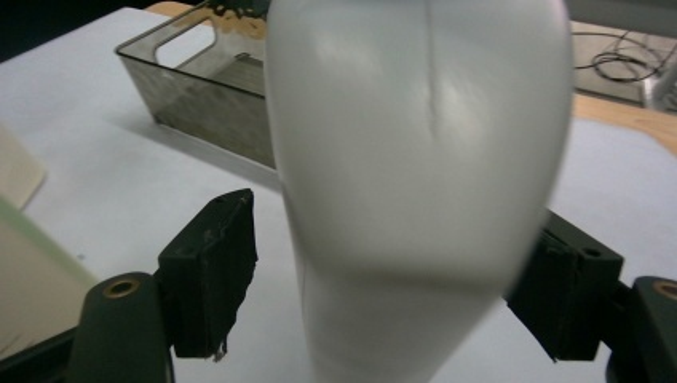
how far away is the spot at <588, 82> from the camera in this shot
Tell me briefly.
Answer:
Seen from the camera, the spot at <588, 82> lies at a depth of 152.9cm.
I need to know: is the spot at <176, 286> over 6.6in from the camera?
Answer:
No.
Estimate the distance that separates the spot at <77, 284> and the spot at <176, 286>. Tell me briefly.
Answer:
The direct distance between the spot at <77, 284> and the spot at <176, 286> works out to 14.7cm.
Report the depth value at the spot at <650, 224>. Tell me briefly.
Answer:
The spot at <650, 224> sits 26.5cm from the camera.
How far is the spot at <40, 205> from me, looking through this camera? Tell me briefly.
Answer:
The spot at <40, 205> is at a depth of 28.4cm.
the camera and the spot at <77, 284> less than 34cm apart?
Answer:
Yes.
